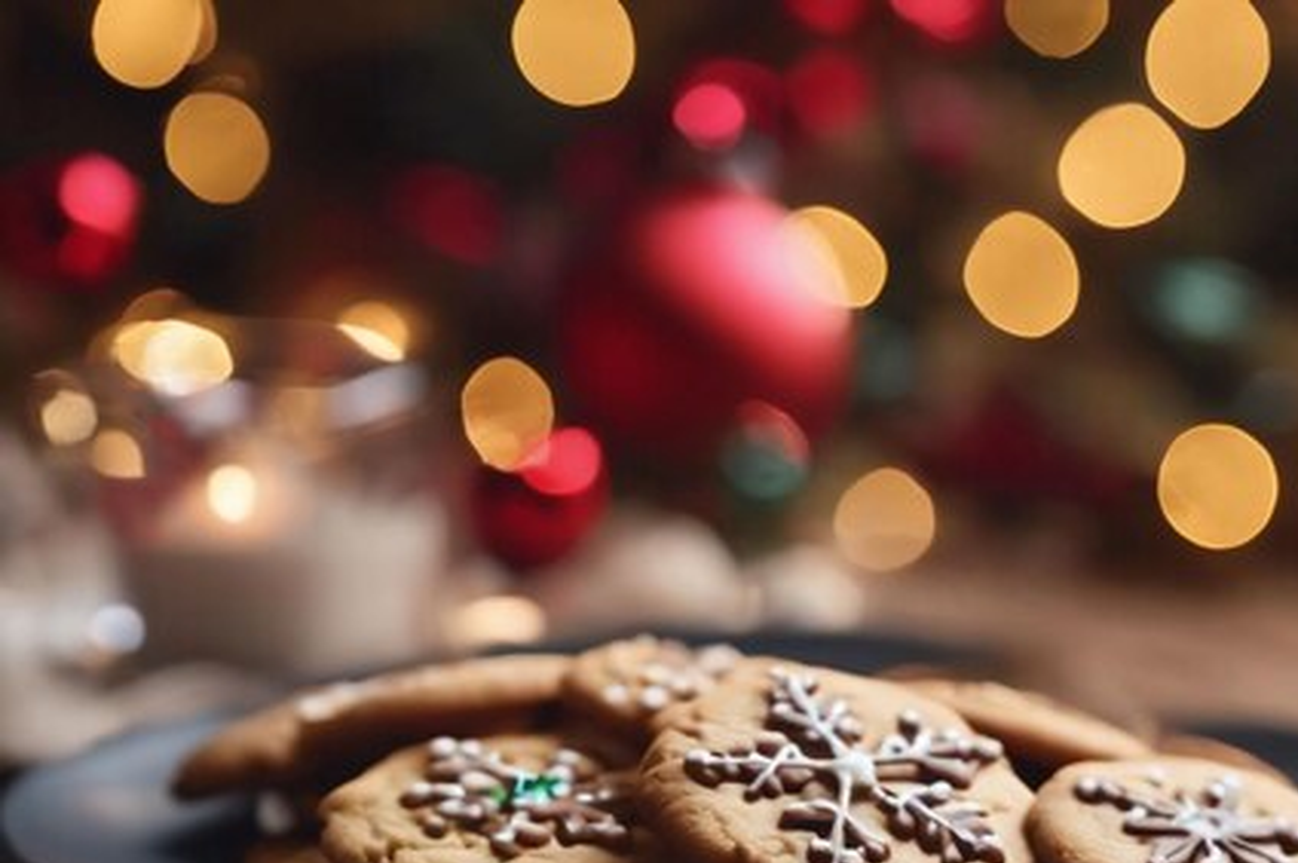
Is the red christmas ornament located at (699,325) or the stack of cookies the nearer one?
The stack of cookies.

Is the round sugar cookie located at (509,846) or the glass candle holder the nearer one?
The round sugar cookie.

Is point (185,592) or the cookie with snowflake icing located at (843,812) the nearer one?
The cookie with snowflake icing located at (843,812).

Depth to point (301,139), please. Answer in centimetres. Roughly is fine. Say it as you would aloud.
One hundred thirteen centimetres.

